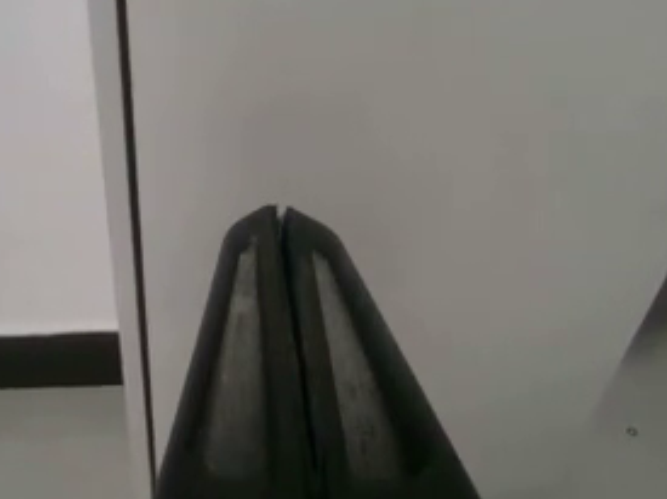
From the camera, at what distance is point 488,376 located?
383 millimetres

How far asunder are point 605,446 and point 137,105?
0.454 metres

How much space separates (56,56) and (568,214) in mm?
347

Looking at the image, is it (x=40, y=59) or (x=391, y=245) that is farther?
(x=40, y=59)

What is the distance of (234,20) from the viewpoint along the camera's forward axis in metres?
0.237

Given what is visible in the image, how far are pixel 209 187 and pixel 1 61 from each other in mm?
307

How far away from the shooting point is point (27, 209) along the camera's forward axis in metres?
0.579

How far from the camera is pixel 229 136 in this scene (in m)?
0.262

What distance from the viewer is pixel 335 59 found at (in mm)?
254

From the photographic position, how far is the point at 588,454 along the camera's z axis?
0.572 metres

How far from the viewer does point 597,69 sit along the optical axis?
0.282 m

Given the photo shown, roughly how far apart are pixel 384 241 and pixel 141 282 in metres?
0.093

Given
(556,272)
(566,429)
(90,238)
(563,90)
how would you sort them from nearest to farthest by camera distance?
(563,90) < (556,272) < (566,429) < (90,238)

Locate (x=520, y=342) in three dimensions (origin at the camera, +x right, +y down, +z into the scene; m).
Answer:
(0.082, 0.042, 0.372)

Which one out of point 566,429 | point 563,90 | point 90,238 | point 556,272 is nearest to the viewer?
point 563,90

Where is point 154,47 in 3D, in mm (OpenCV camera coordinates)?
(-55, -61, 235)

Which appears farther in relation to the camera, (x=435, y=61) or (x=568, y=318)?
(x=568, y=318)

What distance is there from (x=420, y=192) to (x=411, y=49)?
0.059 meters

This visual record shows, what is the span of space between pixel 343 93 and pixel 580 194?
111 mm

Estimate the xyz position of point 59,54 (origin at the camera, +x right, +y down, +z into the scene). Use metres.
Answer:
(-0.182, -0.129, 0.506)

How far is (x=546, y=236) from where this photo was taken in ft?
1.083

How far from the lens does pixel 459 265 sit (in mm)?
328

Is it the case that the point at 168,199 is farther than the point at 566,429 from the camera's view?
No
